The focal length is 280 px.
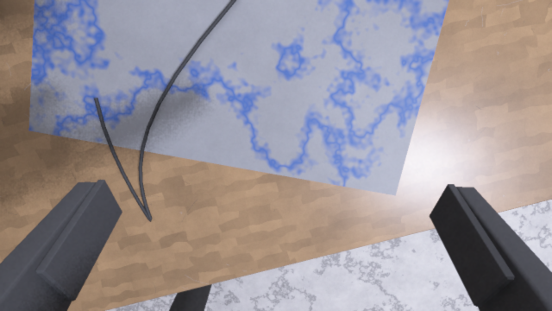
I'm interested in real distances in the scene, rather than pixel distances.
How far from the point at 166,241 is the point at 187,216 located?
3.4 centimetres

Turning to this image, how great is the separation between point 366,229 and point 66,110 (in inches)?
12.16

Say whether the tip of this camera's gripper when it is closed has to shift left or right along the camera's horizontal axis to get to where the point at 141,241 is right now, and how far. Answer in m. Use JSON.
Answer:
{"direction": "left", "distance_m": 0.134}

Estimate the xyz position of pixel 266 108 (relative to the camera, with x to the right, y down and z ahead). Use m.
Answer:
(-0.008, -0.044, 0.261)

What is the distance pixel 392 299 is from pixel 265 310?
486 millimetres

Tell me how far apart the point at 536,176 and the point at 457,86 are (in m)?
0.128

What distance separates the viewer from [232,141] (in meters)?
0.265

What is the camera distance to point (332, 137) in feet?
0.879

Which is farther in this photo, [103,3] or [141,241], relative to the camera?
[141,241]

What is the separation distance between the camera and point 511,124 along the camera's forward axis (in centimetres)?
27.3

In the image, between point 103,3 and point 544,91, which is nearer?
point 103,3

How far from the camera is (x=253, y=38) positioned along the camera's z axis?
250 mm

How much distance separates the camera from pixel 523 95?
26.8cm

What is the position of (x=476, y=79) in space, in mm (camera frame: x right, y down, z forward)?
(190, -71, 264)

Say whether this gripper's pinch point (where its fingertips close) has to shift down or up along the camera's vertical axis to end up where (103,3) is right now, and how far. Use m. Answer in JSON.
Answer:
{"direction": "up", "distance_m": 0.145}

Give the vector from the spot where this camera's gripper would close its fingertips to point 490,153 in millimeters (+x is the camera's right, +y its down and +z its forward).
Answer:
(213, -17, 182)

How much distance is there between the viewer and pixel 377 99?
0.864ft

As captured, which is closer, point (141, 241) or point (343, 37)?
point (343, 37)

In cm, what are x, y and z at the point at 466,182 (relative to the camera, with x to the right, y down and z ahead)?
(19.2, 2.7, 28.1)

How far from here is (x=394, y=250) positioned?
1.032m

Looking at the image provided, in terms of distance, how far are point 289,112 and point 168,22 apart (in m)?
0.132

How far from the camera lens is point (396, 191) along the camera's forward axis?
28.0cm

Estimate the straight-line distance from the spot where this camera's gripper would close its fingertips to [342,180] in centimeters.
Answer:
19.3

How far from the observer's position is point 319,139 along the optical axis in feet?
0.879

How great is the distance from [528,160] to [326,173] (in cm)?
20.4
